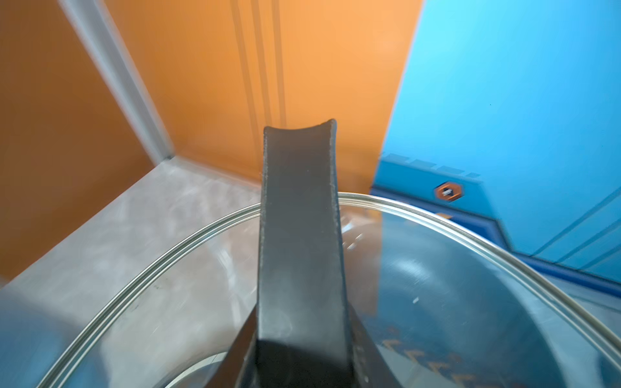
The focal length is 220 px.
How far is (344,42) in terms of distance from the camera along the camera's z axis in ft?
1.046

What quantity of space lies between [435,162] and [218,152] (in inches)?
20.07

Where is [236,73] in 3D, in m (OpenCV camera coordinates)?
(-0.128, -0.208, 0.417)

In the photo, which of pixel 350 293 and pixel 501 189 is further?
pixel 501 189

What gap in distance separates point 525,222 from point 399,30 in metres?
0.379

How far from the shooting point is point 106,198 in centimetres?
56.6

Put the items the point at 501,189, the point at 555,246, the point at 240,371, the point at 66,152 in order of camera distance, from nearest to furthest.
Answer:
1. the point at 240,371
2. the point at 501,189
3. the point at 555,246
4. the point at 66,152

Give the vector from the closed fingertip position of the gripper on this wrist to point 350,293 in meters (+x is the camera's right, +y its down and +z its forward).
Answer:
(0.041, 0.037, 0.101)

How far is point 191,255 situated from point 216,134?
42.6 cm

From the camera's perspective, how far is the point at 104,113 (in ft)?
1.700

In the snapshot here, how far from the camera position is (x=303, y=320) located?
6.9cm

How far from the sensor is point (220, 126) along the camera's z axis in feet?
1.710

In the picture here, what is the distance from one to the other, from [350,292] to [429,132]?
0.930 ft

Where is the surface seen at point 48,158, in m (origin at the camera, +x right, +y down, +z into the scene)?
(-0.527, -0.059, 0.447)

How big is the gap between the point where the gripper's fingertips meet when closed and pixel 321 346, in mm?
30

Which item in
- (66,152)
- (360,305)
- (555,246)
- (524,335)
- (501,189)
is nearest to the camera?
(524,335)

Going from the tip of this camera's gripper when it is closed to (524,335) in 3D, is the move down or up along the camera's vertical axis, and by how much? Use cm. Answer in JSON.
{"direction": "down", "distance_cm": 3.1}

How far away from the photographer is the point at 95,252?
1.478ft

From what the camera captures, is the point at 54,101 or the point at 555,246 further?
the point at 54,101

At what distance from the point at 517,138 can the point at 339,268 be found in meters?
0.390

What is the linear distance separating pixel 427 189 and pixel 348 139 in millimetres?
176

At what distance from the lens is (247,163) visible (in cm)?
57.0

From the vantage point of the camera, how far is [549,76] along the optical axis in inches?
10.29

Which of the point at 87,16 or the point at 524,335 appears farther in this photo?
the point at 87,16

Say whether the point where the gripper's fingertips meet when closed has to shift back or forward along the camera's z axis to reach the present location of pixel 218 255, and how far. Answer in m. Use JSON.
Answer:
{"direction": "forward", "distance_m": 0.097}

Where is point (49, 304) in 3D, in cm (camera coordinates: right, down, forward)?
(-45.0, 18.9, 38.4)

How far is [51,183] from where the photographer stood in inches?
18.16
